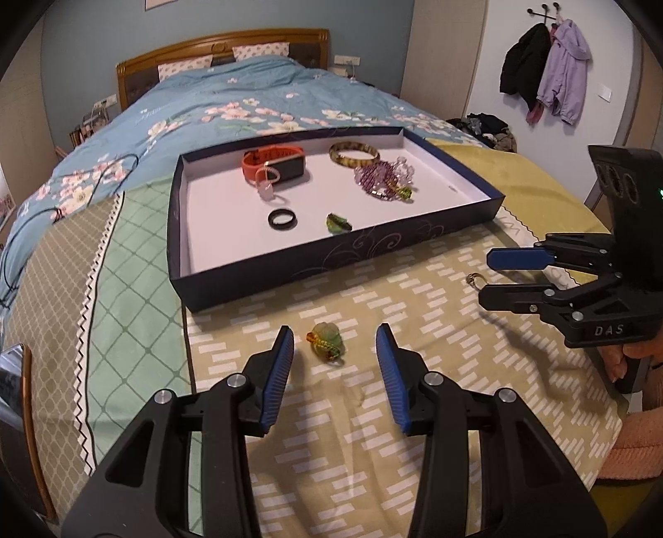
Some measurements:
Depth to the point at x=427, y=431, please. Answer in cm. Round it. It's about 6 cm away.
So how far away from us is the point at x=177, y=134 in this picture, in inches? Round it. Roughly 18 in from the viewpoint.
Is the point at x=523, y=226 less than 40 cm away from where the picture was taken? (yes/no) Yes.
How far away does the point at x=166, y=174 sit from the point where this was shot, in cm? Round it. Around 36 cm.
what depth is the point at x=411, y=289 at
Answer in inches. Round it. 7 in from the camera.
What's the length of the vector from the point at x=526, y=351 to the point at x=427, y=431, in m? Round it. Looks like 0.13 m.
